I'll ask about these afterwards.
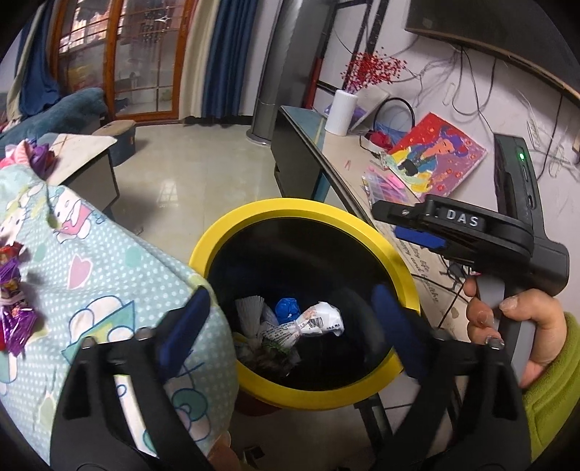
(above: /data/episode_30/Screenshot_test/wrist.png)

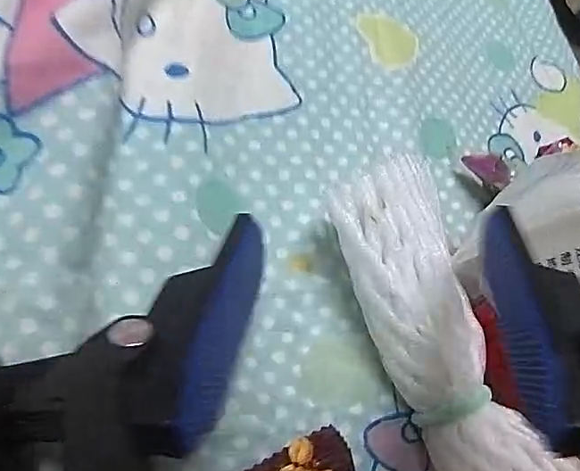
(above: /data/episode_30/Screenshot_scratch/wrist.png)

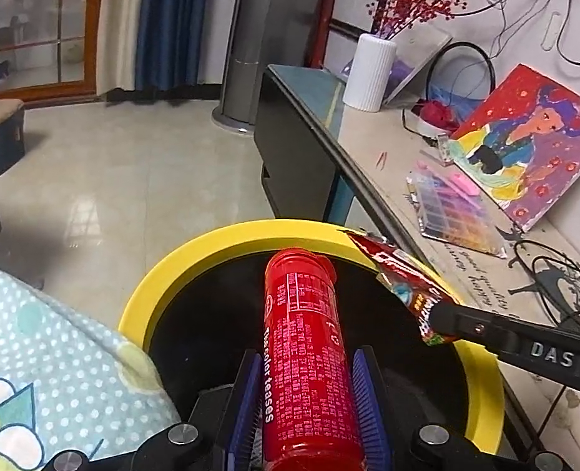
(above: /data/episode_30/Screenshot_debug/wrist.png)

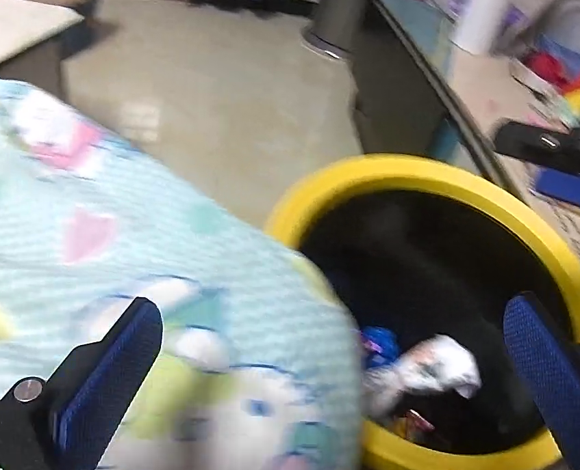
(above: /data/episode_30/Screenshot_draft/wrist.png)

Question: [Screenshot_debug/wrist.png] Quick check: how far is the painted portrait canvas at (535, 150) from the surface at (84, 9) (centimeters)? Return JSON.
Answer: {"estimate_cm": 222.3}

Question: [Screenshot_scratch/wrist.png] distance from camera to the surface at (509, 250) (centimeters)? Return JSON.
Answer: {"estimate_cm": 10.4}

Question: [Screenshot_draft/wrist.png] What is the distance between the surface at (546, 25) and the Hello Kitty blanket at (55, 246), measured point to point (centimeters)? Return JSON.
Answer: {"estimate_cm": 116.4}

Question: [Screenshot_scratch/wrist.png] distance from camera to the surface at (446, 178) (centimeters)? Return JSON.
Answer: {"estimate_cm": 20.5}

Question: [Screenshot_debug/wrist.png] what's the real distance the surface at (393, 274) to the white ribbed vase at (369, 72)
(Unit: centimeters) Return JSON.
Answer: {"estimate_cm": 78.7}

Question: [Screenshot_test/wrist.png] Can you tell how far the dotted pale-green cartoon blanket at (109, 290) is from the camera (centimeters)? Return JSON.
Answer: {"estimate_cm": 11.1}

